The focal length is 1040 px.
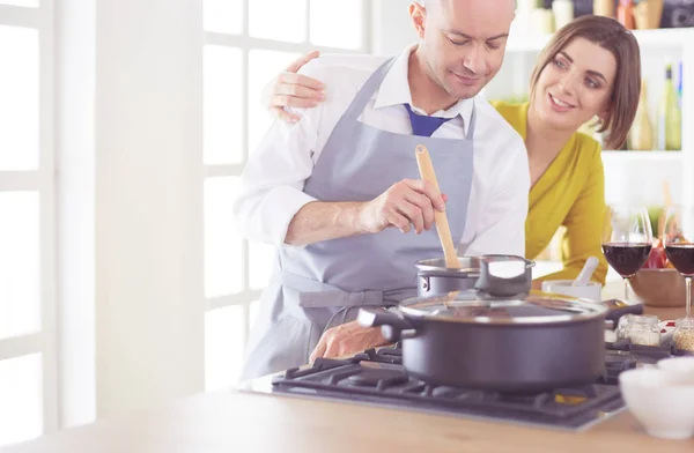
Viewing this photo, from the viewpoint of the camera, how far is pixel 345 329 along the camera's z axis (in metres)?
1.85

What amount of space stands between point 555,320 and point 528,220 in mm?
1904

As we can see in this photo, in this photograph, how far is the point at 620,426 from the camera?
129 centimetres

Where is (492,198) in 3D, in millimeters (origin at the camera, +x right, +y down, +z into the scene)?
(347, -68, 2480)

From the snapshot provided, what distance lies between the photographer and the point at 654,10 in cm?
446

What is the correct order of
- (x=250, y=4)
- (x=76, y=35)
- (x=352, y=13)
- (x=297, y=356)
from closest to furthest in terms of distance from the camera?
1. (x=297, y=356)
2. (x=76, y=35)
3. (x=250, y=4)
4. (x=352, y=13)

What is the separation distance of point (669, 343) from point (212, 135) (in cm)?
222

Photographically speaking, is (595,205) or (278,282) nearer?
(278,282)

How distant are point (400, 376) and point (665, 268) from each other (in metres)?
1.32

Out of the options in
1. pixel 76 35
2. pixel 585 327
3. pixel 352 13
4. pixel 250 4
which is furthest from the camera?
pixel 352 13

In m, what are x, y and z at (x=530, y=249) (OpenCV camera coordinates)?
(0.57, 0.07, 3.21)

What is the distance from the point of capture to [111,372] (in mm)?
3049

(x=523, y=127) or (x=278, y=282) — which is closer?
(x=278, y=282)

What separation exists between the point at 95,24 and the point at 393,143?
103 cm

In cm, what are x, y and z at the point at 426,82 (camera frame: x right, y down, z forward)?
(18, -33, 238)

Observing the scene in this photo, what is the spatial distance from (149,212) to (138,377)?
50cm

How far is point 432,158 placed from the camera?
236 cm

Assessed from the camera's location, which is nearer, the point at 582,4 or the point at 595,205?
the point at 595,205

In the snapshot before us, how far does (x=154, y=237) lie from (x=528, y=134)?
1.18m

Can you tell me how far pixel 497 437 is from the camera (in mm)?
1238

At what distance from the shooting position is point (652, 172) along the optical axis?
15.5 feet

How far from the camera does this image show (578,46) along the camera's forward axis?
300cm

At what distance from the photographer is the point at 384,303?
2340mm
